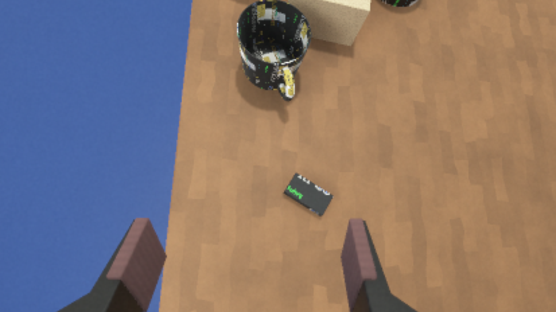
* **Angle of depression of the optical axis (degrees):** 72
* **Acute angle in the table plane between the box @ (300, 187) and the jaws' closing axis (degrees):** 31
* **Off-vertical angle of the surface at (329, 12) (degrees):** 0
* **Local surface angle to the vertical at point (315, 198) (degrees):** 90
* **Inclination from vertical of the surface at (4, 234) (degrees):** 90
